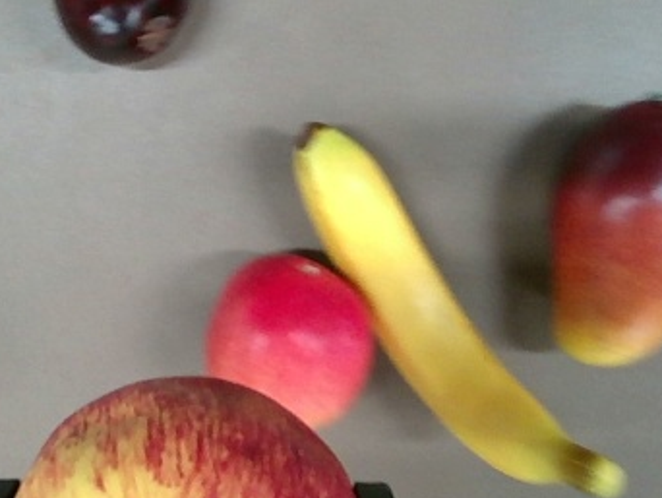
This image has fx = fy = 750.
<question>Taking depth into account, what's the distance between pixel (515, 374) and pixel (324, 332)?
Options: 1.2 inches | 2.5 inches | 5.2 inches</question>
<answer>5.2 inches</answer>
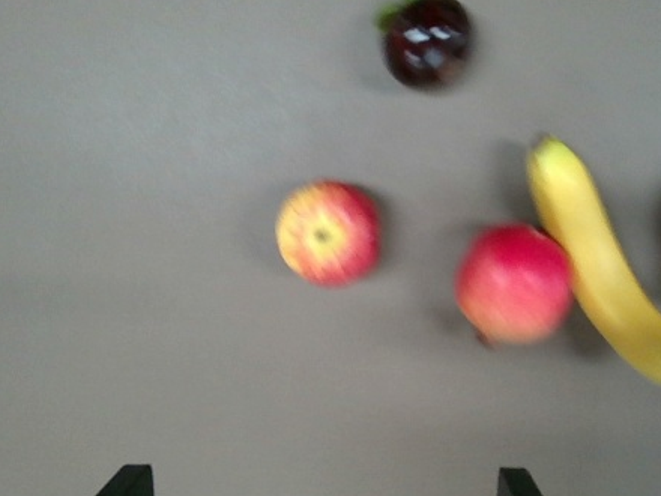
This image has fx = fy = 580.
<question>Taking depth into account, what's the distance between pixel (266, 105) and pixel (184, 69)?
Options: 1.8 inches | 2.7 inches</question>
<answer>2.7 inches</answer>
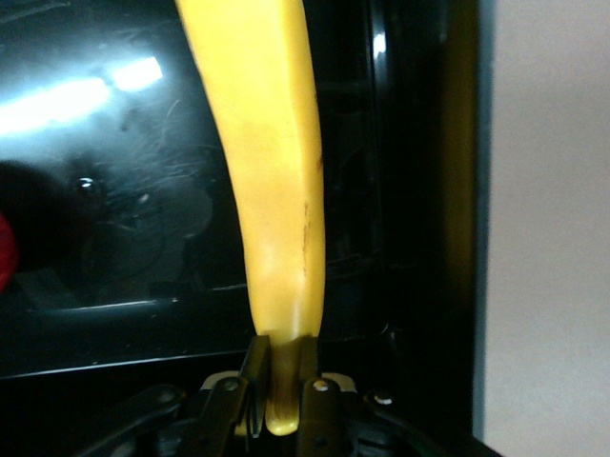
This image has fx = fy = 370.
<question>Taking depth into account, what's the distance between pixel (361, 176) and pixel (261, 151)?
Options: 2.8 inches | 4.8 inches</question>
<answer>2.8 inches</answer>
